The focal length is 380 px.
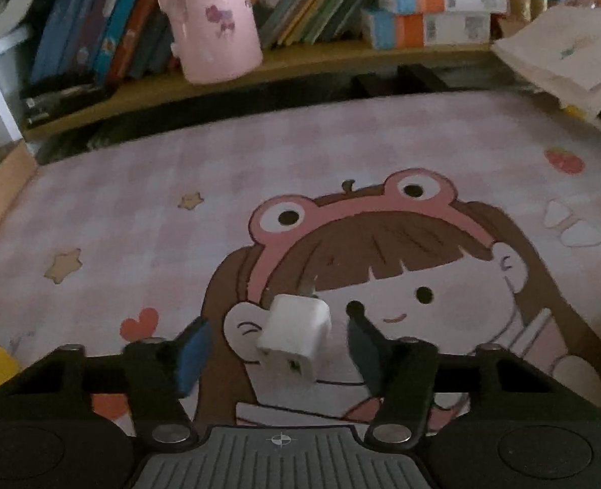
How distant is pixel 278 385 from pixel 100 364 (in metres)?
0.096

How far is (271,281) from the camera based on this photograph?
20.7 centimetres

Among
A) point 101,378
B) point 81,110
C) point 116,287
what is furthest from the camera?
point 81,110

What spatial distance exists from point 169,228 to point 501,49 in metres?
0.372

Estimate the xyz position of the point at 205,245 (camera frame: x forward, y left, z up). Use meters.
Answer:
(0.235, 0.061, -0.001)

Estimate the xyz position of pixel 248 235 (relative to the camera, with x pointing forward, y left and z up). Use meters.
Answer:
(0.236, 0.033, 0.006)

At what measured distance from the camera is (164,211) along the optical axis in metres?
0.267

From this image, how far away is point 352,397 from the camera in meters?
0.154

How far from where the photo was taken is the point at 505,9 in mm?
319

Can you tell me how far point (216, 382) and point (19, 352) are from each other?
14.1cm

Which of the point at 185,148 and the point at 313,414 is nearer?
the point at 313,414

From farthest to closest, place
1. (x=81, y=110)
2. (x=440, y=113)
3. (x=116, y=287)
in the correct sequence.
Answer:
(x=81, y=110), (x=440, y=113), (x=116, y=287)

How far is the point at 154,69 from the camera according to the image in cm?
39.6

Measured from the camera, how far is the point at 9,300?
0.220 m

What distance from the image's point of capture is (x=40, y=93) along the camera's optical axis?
363mm

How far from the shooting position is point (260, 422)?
15.1 centimetres

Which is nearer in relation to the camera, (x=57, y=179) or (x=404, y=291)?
(x=404, y=291)

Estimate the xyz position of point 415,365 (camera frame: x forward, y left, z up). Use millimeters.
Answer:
(86, -28, -30)

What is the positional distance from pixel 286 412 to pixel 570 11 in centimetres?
47.1

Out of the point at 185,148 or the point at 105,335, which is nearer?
the point at 105,335

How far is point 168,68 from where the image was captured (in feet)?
1.307

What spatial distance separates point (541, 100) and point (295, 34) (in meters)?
0.287

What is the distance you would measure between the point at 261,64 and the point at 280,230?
0.223 m
